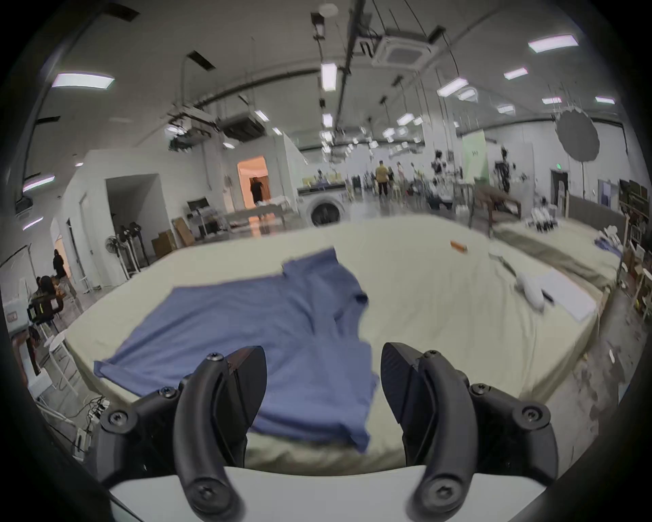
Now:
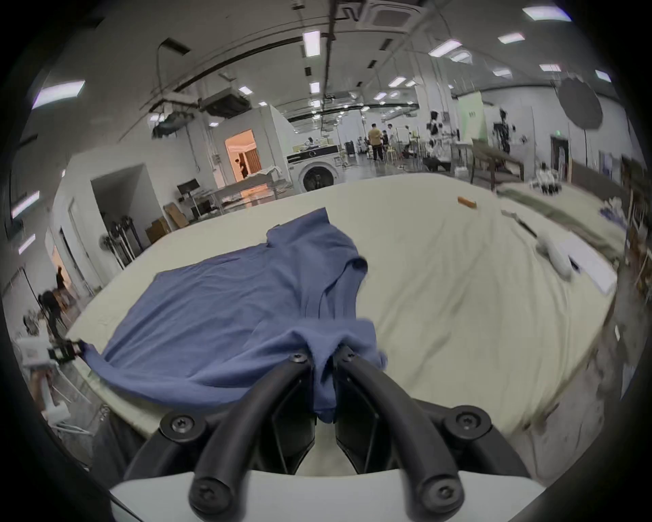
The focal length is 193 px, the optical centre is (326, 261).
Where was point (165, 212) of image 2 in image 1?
[173, 225]
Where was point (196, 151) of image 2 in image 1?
[209, 170]
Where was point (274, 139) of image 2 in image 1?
[284, 168]
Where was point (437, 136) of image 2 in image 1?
[441, 175]
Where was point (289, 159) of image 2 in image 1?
[299, 192]
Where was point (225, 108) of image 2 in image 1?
[241, 132]
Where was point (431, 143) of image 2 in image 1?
[435, 182]
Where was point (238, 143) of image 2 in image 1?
[250, 168]
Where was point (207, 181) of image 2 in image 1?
[217, 202]
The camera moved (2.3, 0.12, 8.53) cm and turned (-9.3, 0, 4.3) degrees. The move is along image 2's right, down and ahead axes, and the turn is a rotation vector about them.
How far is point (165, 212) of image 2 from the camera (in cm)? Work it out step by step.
In image 1: (173, 225)
Lens distortion: too large to triangulate
Estimated depth ≈ 416.6 cm
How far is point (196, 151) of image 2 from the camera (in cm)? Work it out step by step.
In image 1: (209, 170)
Lens distortion: too large to triangulate
Estimated depth ≈ 498.7 cm
